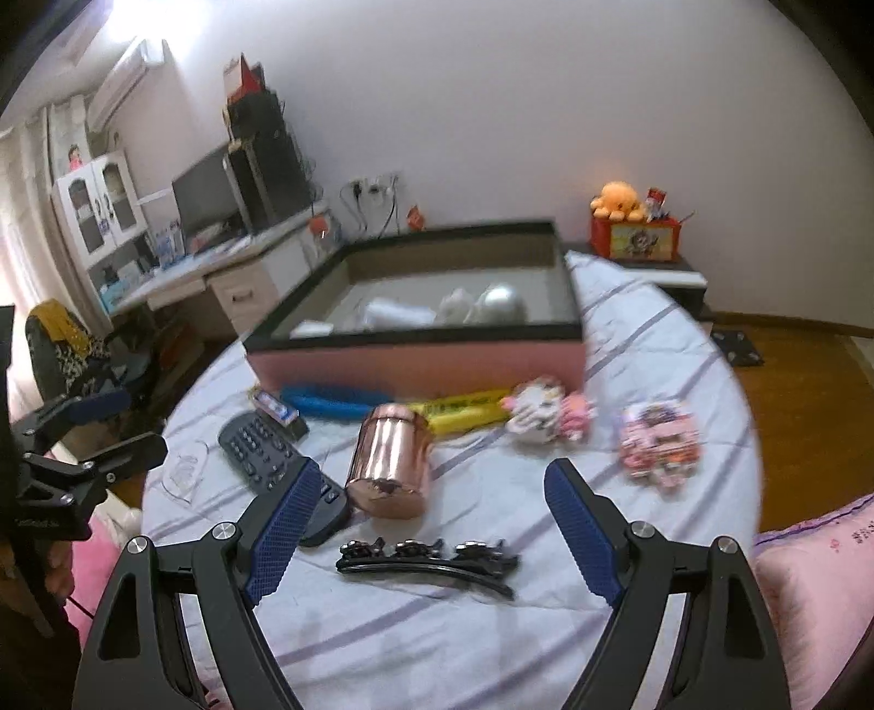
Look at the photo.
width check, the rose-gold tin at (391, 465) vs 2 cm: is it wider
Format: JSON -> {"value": true}
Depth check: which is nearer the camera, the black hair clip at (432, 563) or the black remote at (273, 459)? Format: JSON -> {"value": "black hair clip"}
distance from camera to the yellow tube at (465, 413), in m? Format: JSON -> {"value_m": 0.212}
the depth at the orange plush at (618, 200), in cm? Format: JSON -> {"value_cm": 89.1}
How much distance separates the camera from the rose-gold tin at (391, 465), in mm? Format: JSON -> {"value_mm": 165}
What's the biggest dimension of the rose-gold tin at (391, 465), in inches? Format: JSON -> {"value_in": 2.6}
